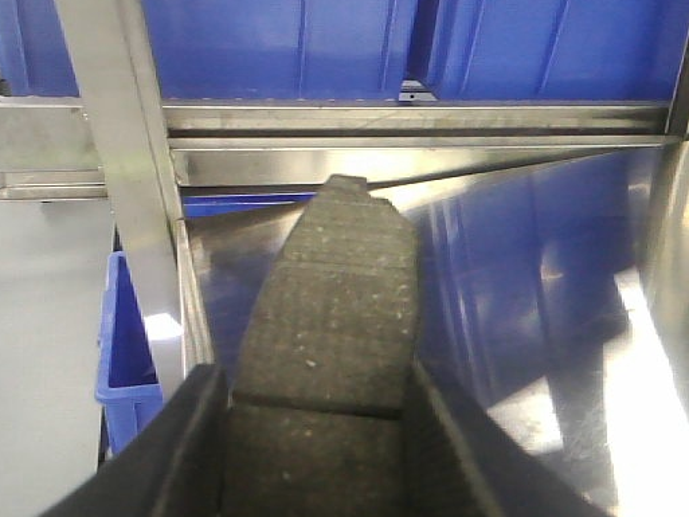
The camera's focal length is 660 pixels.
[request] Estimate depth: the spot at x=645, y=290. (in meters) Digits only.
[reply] 0.524
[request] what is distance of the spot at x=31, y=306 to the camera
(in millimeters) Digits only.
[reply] 1867
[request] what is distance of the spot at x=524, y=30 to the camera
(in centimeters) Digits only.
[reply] 74.1
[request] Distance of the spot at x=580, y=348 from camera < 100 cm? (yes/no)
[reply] yes
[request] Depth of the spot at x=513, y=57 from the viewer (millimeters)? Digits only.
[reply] 756
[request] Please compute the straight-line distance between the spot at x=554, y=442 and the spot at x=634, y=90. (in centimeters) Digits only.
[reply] 56.9
